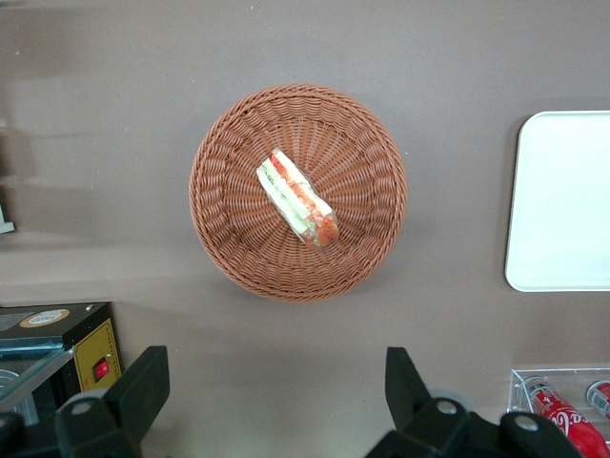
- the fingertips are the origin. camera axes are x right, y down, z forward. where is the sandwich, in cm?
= (0.0, -9.6, 28.5)
